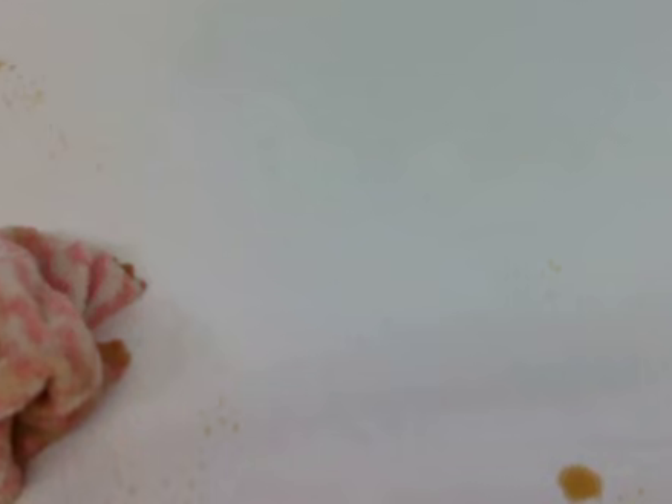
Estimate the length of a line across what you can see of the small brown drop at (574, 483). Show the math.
Actual span ~ 1.3 cm
Edge pixels: (557, 483), (602, 483)
Span in pixels = 602 - 557 = 45 px
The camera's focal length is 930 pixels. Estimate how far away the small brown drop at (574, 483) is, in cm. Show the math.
Depth = focal length * actual span / span in pixels = 930 * 1.3 / 45 = 26.9 cm
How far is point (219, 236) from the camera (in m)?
0.35
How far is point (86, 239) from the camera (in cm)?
35.1
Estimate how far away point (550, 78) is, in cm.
43.3
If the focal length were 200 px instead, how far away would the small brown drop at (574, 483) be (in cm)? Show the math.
Depth = focal length * actual span / span in pixels = 200 * 1.3 / 45 = 5.8 cm
